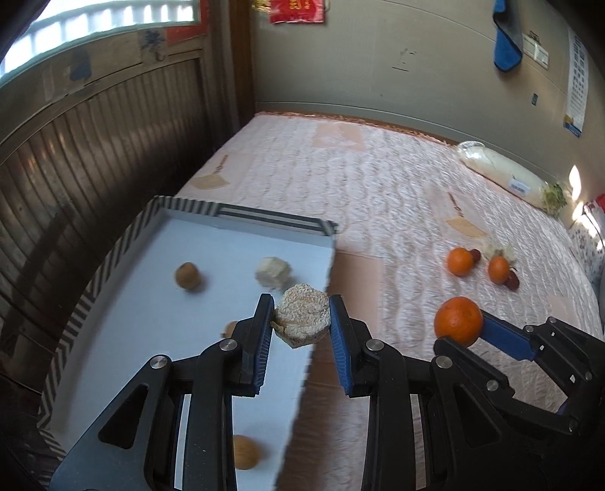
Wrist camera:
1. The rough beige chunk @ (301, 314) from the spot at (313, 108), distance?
Approximately 29 inches
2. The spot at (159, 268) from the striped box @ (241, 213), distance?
Approximately 4 inches
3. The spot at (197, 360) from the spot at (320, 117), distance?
Approximately 23 inches
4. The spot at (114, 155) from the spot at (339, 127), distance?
Approximately 18 inches
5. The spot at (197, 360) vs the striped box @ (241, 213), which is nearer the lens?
The spot at (197, 360)
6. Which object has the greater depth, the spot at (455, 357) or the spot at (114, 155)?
The spot at (114, 155)
